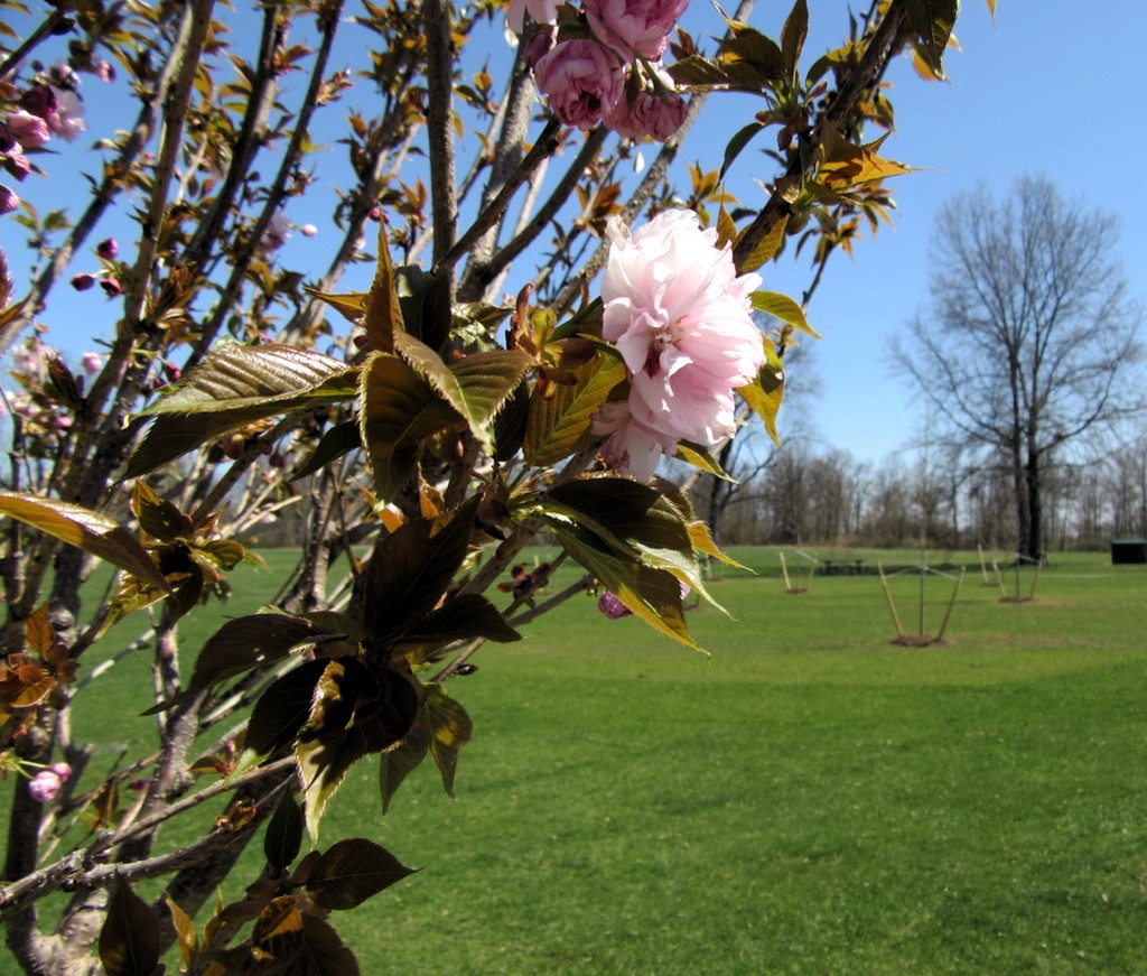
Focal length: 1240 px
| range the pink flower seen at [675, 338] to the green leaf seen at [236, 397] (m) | 0.12 |
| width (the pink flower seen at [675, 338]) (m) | 0.05 |
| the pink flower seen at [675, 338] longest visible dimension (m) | 0.08 |
